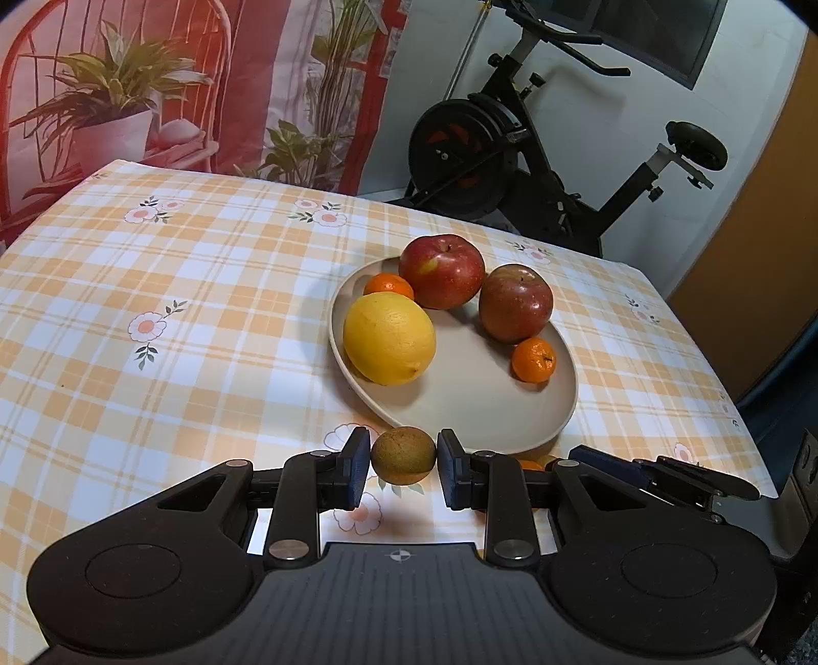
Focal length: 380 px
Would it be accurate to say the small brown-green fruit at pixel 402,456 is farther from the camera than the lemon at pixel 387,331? No
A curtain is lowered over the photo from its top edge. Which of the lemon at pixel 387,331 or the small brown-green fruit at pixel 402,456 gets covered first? The lemon
